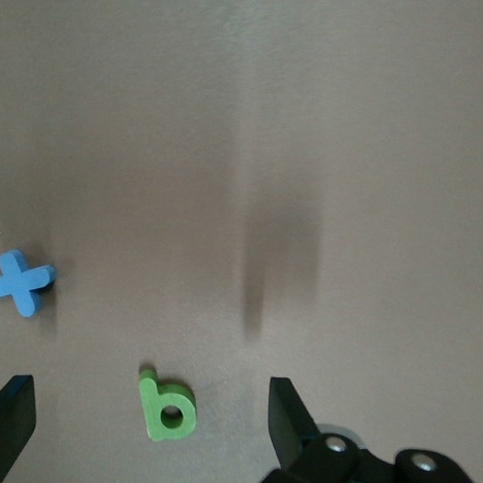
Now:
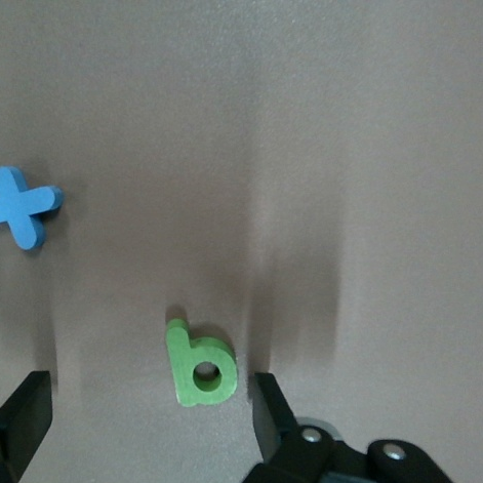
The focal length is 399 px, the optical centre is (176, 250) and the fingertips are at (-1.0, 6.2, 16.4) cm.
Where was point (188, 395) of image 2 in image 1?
[157, 431]
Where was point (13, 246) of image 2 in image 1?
[16, 314]
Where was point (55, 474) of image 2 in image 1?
out of view
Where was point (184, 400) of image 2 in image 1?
[153, 435]
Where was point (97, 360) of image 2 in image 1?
[83, 402]
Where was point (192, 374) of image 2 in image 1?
[160, 415]
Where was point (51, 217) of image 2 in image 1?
[47, 291]
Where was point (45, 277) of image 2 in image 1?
[41, 338]
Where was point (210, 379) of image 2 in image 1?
[175, 419]
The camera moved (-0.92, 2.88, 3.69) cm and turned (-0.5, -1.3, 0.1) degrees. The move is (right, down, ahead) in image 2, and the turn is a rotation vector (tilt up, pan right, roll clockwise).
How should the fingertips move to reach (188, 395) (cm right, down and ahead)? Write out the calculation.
In image 1: (157, 431)
Lens distortion: small
With the camera's turn undone = (157, 431) rotated by (0.5, 1.3, -0.1) degrees = (166, 427)
Disparity in y = 427 − 395 = 32 px
Pixels from centre = 427 − 250 = 177 px
Depth = (focal length × move down − pixels from centre × move ahead) / disparity = (399 × 2.88 − 177 × 3.69) / 32 = (1149.12 − 653.13) / 32 = 495.99 / 32 = 15.5 cm
Right of the camera = (x − centre x) × depth / focal length = (188 − 176) × 15.5 / 399 = 0.5 cm
Down from the camera = (y − centre y) × depth / focal length = (395 − 250) × 15.5 / 399 = 5.6 cm
From the fingertips = (right, down, depth) − fingertips = (0.5, 5.6, 15.5) − (-1.0, 6.2, 16.4) = (1.5, -0.6, -0.9) cm
Is that point where the fingertips would close? yes
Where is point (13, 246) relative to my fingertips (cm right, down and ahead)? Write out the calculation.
In image 1: (16, 314)
Lens distortion: small
With the camera's turn undone = (16, 314) rotated by (0.5, 1.3, -0.1) degrees = (27, 310)
Disparity in y = 310 − 246 = 64 px
Pixels from centre = 310 − 250 = 60 px
Depth = (focal length × move down − pixels from centre × move ahead) / disparity = (399 × 2.88 − 60 × 3.69) / 64 = (1149.12 − 221.4) / 64 = 927.72 / 64 = 14.5 cm
Right of the camera = (x − centre x) × depth / focal length = (13 − 176) × 14.5 / 399 = -5.9 cm
Down from the camera = (y − centre y) × depth / focal length = (246 − 250) × 14.5 / 399 = -0.1 cm
From the fingertips = (right, down, depth) − fingertips = (-5.9, -0.1, 14.5) − (-1.0, 6.2, 16.4) = (-4.9, -6.3, -1.9) cm
Is that point where the fingertips would close? no
